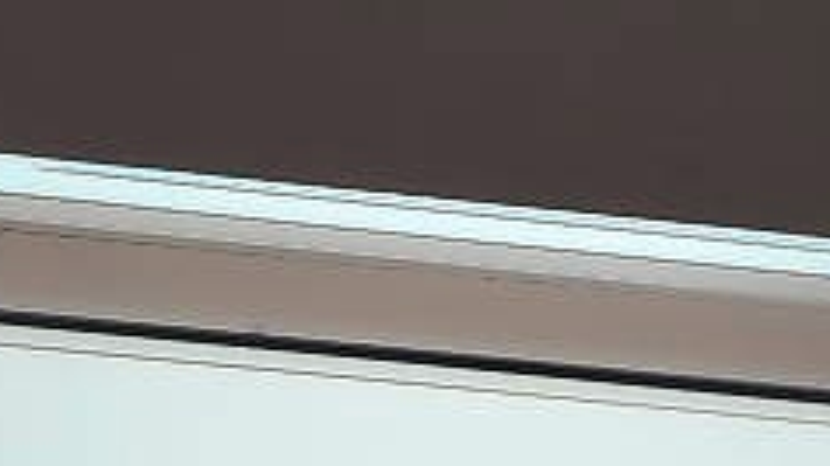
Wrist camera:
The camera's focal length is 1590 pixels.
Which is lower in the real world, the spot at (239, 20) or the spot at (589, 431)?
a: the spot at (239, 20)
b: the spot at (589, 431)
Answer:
b
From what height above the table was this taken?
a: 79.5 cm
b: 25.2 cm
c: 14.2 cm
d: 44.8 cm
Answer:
b
